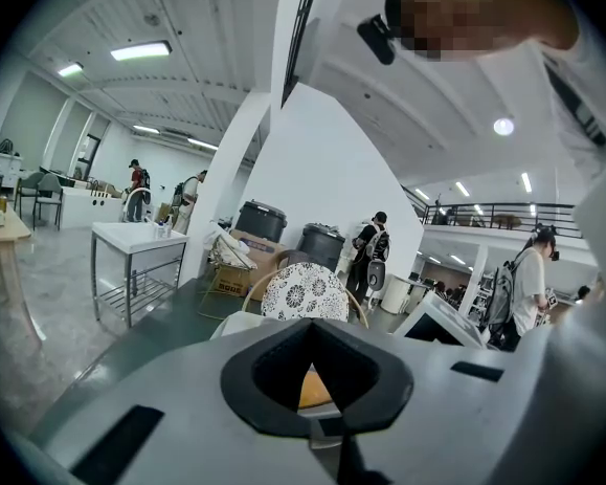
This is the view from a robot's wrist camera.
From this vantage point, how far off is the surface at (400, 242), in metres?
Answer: 3.059 metres
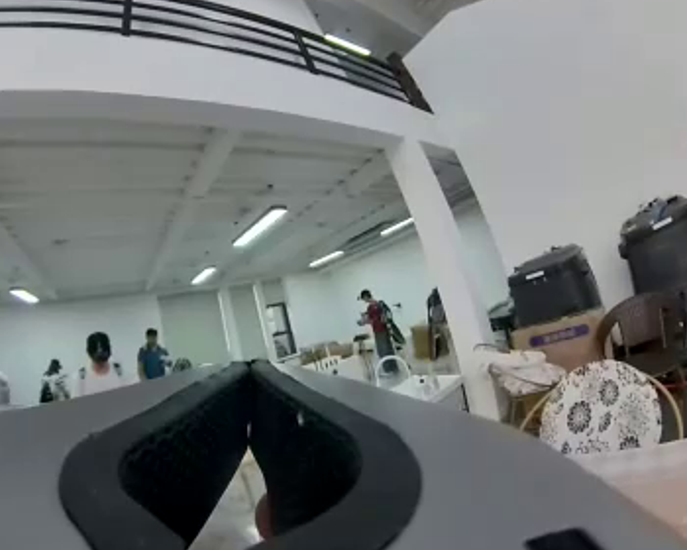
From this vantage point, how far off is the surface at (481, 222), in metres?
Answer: 5.228 metres
